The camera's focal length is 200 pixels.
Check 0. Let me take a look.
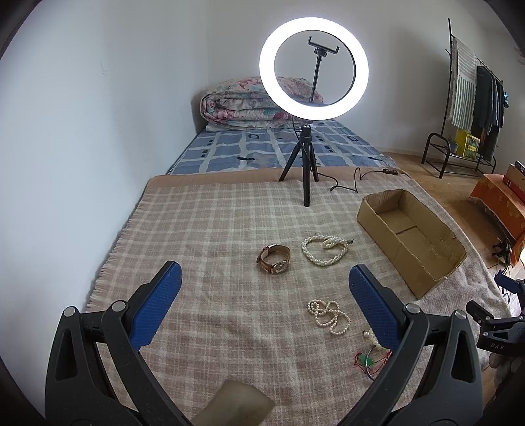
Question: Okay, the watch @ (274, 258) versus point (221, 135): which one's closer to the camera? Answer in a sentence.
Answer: Of the watch @ (274, 258) and point (221, 135), nearest the camera position is the watch @ (274, 258).

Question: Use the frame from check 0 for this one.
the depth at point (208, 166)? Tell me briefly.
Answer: The distance between the lens and point (208, 166) is 750 mm.

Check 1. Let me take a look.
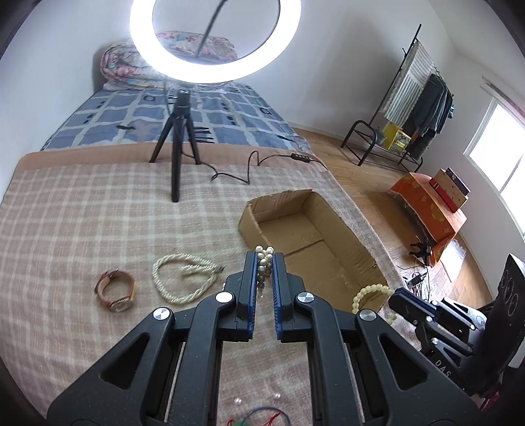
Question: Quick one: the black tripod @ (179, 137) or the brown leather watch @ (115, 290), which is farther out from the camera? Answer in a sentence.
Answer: In this photo, of the brown leather watch @ (115, 290) and the black tripod @ (179, 137), the more distant one is the black tripod.

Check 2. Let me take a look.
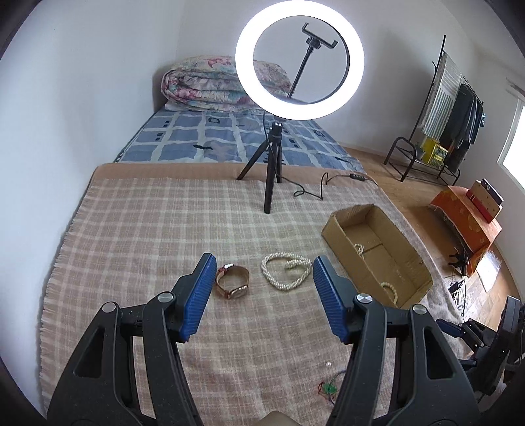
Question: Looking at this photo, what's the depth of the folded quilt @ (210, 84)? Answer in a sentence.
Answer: The distance from the camera to the folded quilt @ (210, 84) is 912 mm.

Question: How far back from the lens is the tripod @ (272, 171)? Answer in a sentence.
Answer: The tripod @ (272, 171) has a depth from the camera of 453 mm.

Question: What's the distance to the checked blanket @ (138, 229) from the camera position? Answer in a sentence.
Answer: The checked blanket @ (138, 229) lies at roughly 351 mm from the camera.

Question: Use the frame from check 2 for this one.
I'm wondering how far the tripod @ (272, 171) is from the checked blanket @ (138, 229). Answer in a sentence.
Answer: A straight line from the checked blanket @ (138, 229) to the tripod @ (272, 171) would be 318 mm long.

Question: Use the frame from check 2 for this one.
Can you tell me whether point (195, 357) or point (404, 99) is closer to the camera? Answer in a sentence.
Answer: From the camera's viewpoint, the closer of point (195, 357) and point (404, 99) is point (195, 357).

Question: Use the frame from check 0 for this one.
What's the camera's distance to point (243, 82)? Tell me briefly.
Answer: The depth at point (243, 82) is 1019 mm.

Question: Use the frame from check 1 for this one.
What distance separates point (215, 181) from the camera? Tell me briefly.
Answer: Point (215, 181) appears at a camera distance of 429 mm.

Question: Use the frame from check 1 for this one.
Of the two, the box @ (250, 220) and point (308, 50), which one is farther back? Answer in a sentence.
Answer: Between point (308, 50) and the box @ (250, 220), the one that lies farther from the camera is point (308, 50).

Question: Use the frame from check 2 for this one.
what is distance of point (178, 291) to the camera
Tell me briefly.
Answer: Looking through the camera, point (178, 291) is about 78 mm away.

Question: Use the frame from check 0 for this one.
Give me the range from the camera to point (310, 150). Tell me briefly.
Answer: Point (310, 150) sits 520 mm from the camera.

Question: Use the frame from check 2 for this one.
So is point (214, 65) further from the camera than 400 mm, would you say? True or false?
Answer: True.

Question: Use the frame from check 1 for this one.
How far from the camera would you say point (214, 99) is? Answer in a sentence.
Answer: The distance between the camera and point (214, 99) comes out to 884 mm.

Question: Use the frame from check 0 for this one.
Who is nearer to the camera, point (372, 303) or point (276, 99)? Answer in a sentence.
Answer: Between point (276, 99) and point (372, 303), the nearer to the camera turns out to be point (372, 303).

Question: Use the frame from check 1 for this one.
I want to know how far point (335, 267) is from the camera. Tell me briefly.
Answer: The distance from the camera to point (335, 267) is 362 mm.

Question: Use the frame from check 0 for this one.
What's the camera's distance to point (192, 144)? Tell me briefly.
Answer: Point (192, 144) sits 997 mm from the camera.

